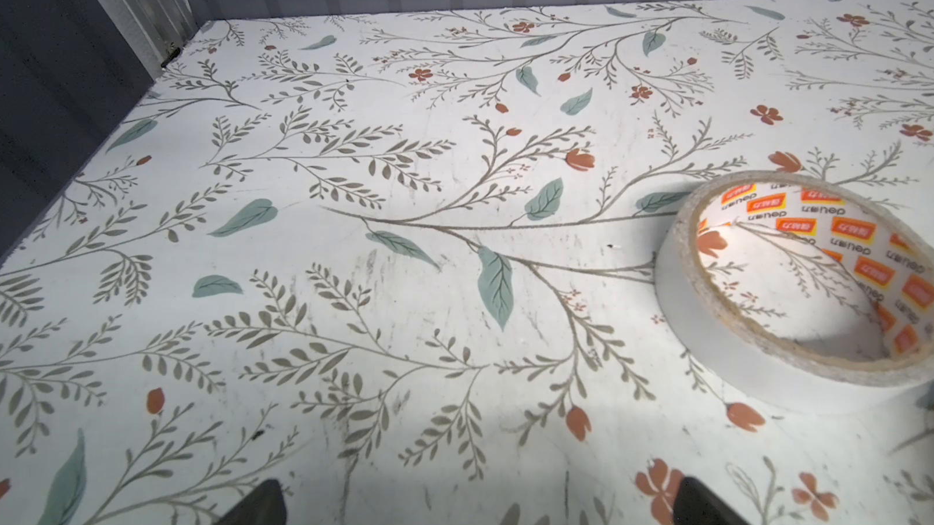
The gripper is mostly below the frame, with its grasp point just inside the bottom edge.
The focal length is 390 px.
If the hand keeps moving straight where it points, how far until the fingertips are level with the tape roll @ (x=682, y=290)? 2.5 inches
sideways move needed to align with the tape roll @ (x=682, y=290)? 3.0 inches to the right
